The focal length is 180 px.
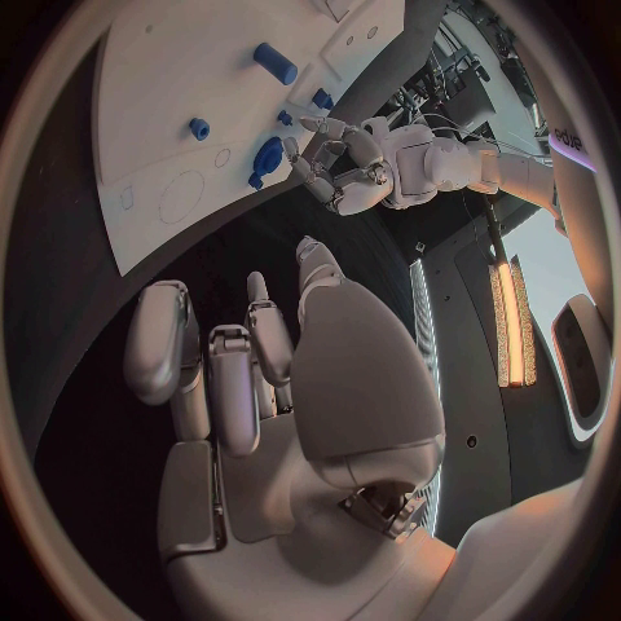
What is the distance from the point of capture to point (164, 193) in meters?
0.130

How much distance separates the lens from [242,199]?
0.324 m

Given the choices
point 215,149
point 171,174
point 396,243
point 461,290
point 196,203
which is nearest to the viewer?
point 171,174

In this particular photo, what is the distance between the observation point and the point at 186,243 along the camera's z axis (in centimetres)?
25.5

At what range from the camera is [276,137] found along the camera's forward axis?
8.90 inches

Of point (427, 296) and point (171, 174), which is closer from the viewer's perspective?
point (171, 174)

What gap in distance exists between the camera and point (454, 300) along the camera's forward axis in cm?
148.5

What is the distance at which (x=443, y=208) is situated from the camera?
1.948 metres

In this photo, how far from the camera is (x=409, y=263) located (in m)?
2.442

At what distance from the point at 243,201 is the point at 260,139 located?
0.147m

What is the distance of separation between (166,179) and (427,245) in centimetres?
300.5

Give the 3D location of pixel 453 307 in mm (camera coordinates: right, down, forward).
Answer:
(1575, -23, 1464)

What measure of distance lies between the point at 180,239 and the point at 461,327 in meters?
2.004

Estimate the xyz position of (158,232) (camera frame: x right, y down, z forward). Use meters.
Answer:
(-0.179, -0.076, 0.158)

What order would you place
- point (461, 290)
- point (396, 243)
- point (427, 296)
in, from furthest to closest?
1. point (396, 243)
2. point (427, 296)
3. point (461, 290)

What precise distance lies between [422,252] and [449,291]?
899mm

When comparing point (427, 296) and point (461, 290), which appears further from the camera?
point (427, 296)

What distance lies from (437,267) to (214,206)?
2.644 m

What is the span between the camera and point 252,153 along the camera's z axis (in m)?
0.216

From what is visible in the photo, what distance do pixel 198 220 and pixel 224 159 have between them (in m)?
0.088

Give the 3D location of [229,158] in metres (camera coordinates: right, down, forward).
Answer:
(-0.101, -0.160, 0.183)

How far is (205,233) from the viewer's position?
0.941 feet

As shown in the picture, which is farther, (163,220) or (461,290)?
(461,290)
